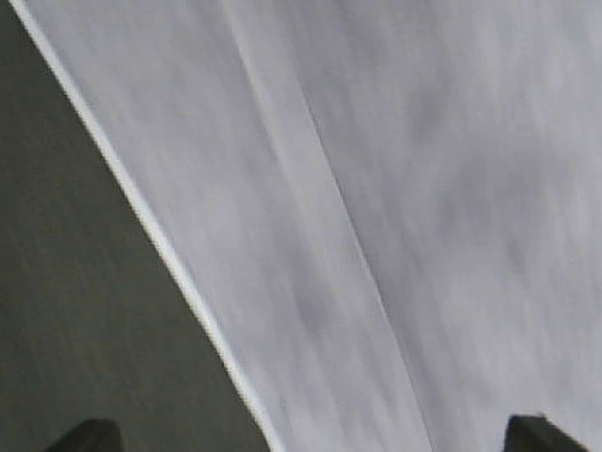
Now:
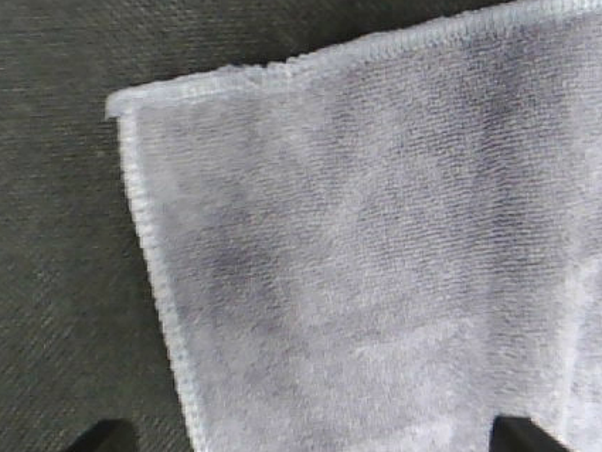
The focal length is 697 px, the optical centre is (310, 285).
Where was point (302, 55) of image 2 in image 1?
out of view
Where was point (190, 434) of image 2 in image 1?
[33, 42]
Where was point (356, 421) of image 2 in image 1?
[134, 1]
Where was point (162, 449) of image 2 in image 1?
[19, 59]
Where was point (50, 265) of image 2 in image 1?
out of view
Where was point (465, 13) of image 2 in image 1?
out of view
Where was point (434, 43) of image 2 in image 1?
out of view
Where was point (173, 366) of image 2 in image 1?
out of view
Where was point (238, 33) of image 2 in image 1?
out of view
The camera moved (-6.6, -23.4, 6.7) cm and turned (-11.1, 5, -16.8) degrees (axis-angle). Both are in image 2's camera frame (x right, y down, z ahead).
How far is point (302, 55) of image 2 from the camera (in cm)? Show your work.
Match in image 1: out of view, so can't triangulate
Estimated depth ≈ 17.7 cm
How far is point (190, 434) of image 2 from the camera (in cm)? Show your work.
Match in image 1: (33, 42)
Lens distortion: small
With the camera's turn undone = (33, 42) rotated by (11.1, -5, 16.8) degrees = (43, -227)
Disparity in y = -227 - 434 = -661 px
Pixels from centre = -227 - 285 = -512 px
Depth = (focal length × move down - pixels from centre × move ahead) / disparity = (697 × (-23.4) - (-512) × 6.7) / (-661) = (-16309.8 - (-3430.4)) / (-661) = -12879.4 / (-661) = 19.5 cm
